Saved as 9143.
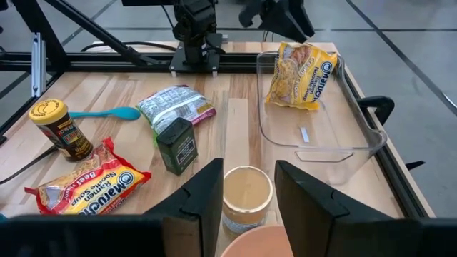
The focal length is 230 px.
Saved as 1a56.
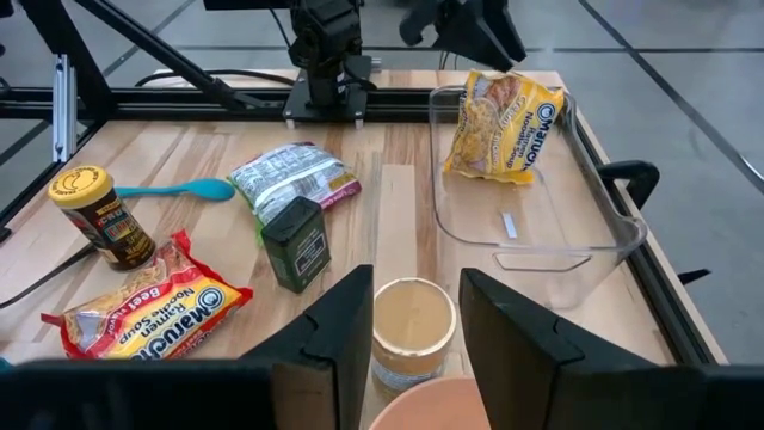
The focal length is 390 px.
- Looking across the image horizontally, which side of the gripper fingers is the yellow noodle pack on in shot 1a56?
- Right
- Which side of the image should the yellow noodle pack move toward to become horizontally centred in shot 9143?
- Left
